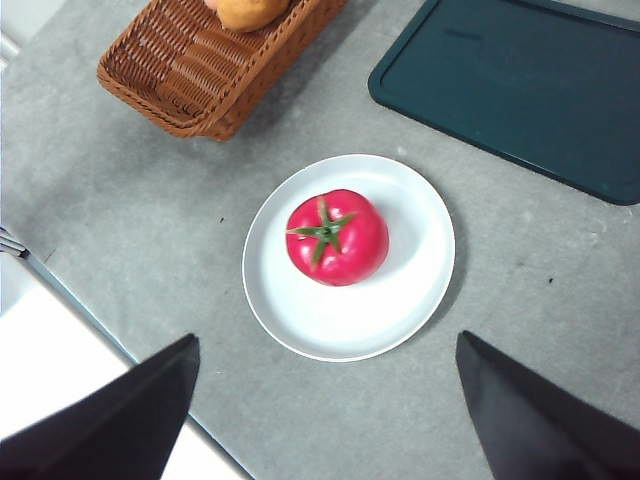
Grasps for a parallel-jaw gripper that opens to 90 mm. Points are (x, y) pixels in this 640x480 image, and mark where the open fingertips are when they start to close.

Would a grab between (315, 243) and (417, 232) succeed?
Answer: No

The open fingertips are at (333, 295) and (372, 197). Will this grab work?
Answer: Yes

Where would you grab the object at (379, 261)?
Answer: [[297, 276], [382, 209]]

